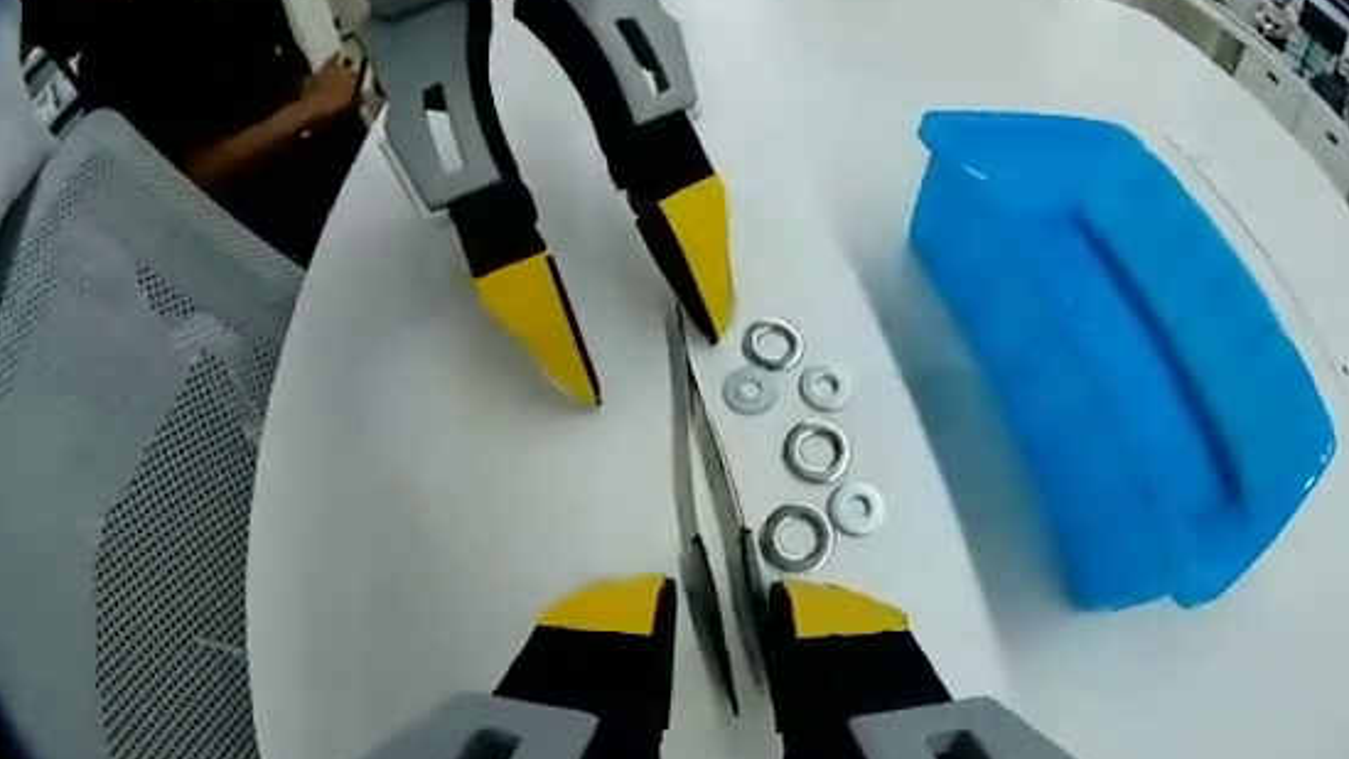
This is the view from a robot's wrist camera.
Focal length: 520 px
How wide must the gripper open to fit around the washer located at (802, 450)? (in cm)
About 1.9 cm
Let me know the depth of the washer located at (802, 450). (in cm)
About 14.4 cm
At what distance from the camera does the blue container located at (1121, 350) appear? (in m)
About 0.160 m
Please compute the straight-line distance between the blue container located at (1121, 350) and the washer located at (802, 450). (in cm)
About 13.6 cm
